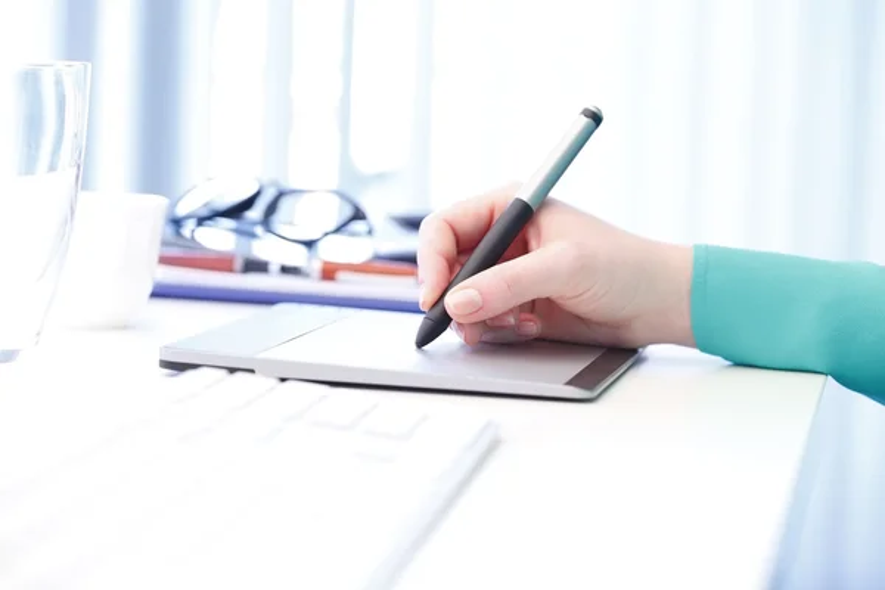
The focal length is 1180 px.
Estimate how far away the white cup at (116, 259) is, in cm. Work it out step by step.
Opposite edges: (126, 192), (96, 328)
Real size: about 9.1 cm
Size in pixels = sqrt((126 - 96)^2 + (328 - 192)^2) = 139 px
Distance from the camera = focal length * real size / size in pixels = 1180 * 9.1 / 139 = 77.3 cm
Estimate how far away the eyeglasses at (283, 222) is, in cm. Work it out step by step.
Opposite edges: (173, 206), (372, 234)
Real size: about 18.4 cm
Size in pixels = sqrt((372 - 173)^2 + (234 - 206)^2) = 201 px
Distance from the camera = focal length * real size / size in pixels = 1180 * 18.4 / 201 = 108.0 cm
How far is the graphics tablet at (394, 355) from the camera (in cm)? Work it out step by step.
Opposite edges: (194, 334), (624, 370)
Real size: about 23.7 cm
Size in pixels = sqrt((624 - 194)^2 + (370 - 334)^2) = 432 px
Distance from the camera = focal length * real size / size in pixels = 1180 * 23.7 / 432 = 64.7 cm
